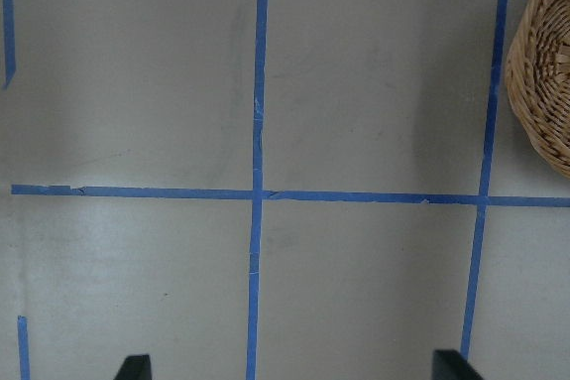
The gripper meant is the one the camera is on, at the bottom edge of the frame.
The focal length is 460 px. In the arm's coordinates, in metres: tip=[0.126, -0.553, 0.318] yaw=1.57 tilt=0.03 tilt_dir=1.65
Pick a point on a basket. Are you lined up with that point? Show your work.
Basket: pixel (548, 89)
Where the gripper would land: (258, 222)
Offset right in the image ≈ 0.287 m
Offset up in the image ≈ 0.126 m
Image right, in the arm's axes = (cos(yaw), sin(yaw)) = (cos(1.57), sin(1.57)) = (0.001, 1.000)
Image up, in the arm's axes = (-sin(yaw), cos(yaw)) = (-1.000, 0.001)
Move = offset right × image right + offset up × image up = 0.287 × (0.001, 1.000) + 0.126 × (-1.000, 0.001) = (-0.126, 0.287) m
Target = tip + move = (0.126, -0.553) + (-0.126, 0.287) = (0.000, -0.266) m
Length of the move = √((-0.126)² + 0.287²) = 0.313 m
Lined up (within 0.02 m)? 0.313 ≥ 0.02, so no
